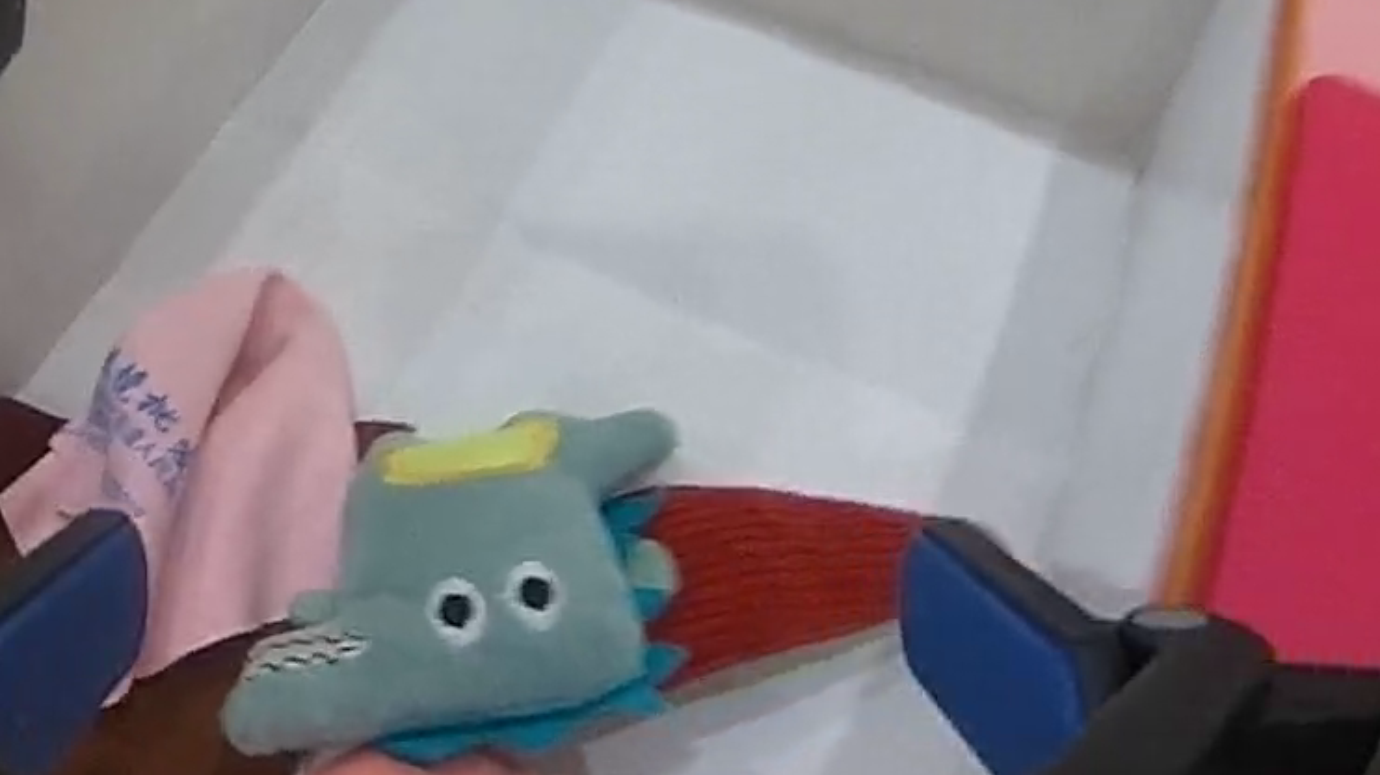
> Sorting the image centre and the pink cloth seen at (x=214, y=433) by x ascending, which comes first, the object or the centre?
the object
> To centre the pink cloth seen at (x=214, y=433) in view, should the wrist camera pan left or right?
left
